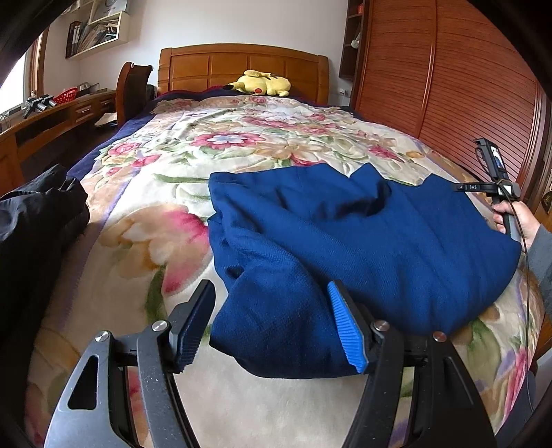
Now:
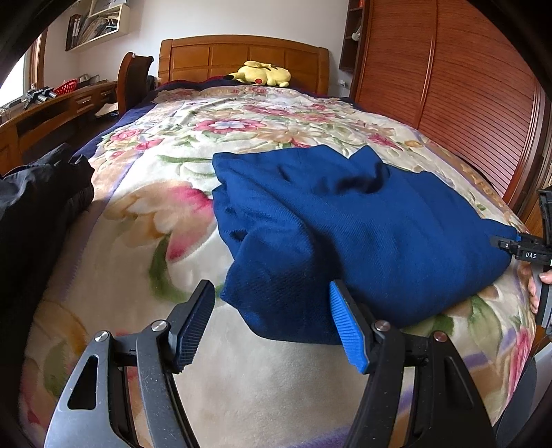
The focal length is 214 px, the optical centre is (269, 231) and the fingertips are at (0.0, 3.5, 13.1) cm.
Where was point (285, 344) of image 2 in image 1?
[281, 382]
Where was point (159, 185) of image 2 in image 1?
[154, 209]
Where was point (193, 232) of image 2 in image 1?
[189, 264]
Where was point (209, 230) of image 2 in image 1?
[204, 262]
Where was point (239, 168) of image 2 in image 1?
[236, 194]
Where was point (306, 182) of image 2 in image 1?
[305, 207]
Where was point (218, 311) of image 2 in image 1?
[213, 350]
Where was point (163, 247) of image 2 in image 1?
[159, 280]
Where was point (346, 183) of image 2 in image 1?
[347, 208]
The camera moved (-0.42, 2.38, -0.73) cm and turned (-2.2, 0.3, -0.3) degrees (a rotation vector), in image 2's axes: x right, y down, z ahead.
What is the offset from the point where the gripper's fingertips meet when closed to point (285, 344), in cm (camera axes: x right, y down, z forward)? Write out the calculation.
Same point in image 1: (281, 382)
Lens distortion: too large to triangulate
Depth ≈ 13.8 cm
Right of the camera ≈ 1.1 cm
Down from the camera ≈ 8.1 cm
From the fingertips = (right, down, depth) − fingertips = (1.1, 8.1, 13.8) − (0.0, 3.5, 13.1) = (1.1, 4.6, 0.7) cm
Is that point where the fingertips would close? no
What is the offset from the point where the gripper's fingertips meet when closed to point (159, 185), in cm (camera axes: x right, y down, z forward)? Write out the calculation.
Same point in image 1: (154, 209)
Lens distortion: too large to triangulate
Depth ≈ 27.2 cm
Right of the camera ≈ -15.8 cm
Down from the camera ≈ -6.7 cm
From the fingertips = (right, down, depth) − fingertips = (-15.8, -6.7, 27.2) − (0.0, 3.5, 13.1) = (-15.8, -10.2, 14.1) cm
Is that point where the fingertips would close? no
